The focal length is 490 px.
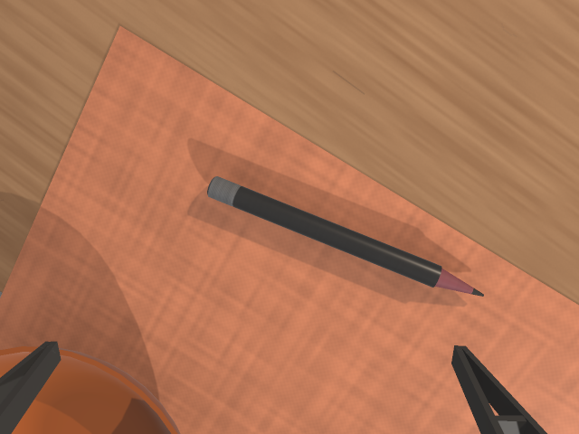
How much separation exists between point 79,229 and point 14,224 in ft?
0.135

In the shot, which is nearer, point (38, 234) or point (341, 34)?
point (341, 34)

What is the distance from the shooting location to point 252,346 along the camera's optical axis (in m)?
0.276

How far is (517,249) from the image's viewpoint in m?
0.239

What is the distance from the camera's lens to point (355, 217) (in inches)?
9.86

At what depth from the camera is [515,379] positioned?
0.251 m

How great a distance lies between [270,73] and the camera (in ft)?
0.804

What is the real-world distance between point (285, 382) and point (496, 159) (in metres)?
0.163

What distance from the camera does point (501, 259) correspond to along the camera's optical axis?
0.788 ft

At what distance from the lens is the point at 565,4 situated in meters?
0.214

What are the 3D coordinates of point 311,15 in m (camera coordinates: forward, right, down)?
(0.236, 0.011, -0.097)

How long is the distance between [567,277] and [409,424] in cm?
11.5

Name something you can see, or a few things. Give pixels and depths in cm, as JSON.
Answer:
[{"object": "marker", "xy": [336, 236], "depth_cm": 24.2}]

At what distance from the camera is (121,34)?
255 millimetres

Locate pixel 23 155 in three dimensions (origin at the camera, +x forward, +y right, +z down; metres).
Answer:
(0.280, -0.148, -0.034)

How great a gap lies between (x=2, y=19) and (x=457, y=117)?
0.792 feet
